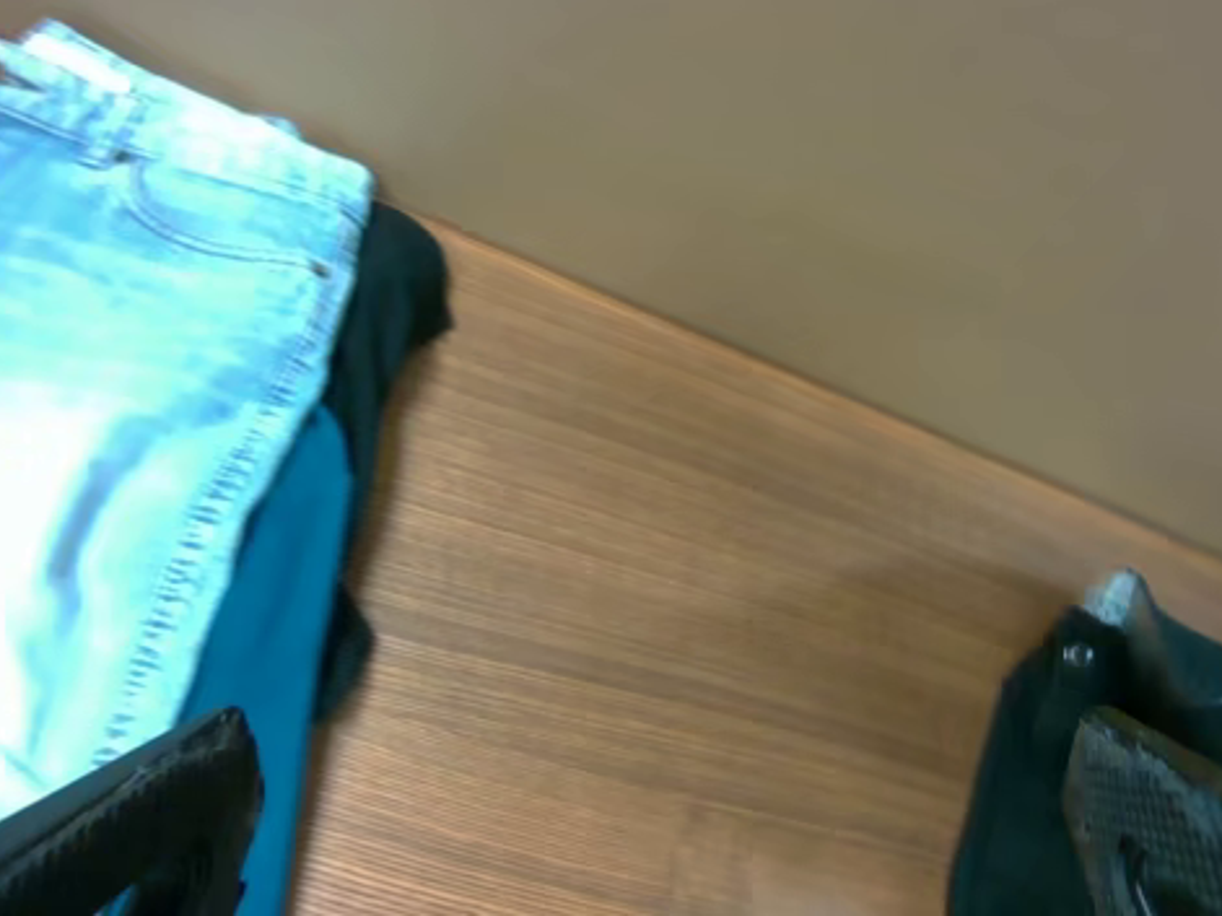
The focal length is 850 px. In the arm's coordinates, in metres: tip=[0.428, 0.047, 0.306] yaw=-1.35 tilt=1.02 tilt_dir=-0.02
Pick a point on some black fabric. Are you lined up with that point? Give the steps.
Black fabric: at (395, 320)
Going straight down, the gripper lands at: (398, 875)
Offset right in the image ~ -0.045 m
Offset up in the image ~ 0.256 m
Image right, in the arm's axes = (cos(yaw), sin(yaw)) = (cos(-1.35), sin(-1.35)) = (0.219, -0.976)
Image up, in the arm's axes = (-sin(yaw), cos(yaw)) = (0.976, 0.219)
Move = offset right * image right + offset up * image up = -0.045 * (0.219, -0.976) + 0.256 * (0.976, 0.219) = (0.240, 0.100) m
Target = tip + move = (0.428, 0.047) + (0.240, 0.100) = (0.668, 0.147) m
Length of the move = sqrt(0.240**2 + 0.100**2) = 0.260 m
Lined up (within 0.02 m)? 0.260 >= 0.02, so no
